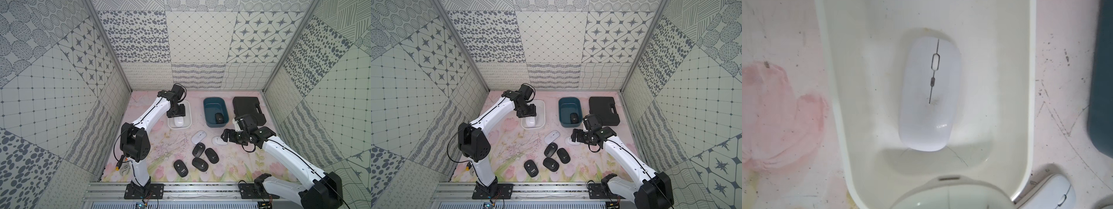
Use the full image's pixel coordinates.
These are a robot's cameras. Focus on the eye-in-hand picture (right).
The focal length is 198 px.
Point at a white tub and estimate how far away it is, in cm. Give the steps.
Location: (1028, 76)
Endpoints: (831, 87), (1034, 87)
Apparent size = 1034 - 831 = 203 px
True size: about 16.0 cm
Distance from the camera = focal length * true size / apparent size = 198 * 16.0 / 203 = 15.6 cm
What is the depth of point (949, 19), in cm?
20.8
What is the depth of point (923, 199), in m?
0.074
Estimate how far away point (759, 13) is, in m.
0.188
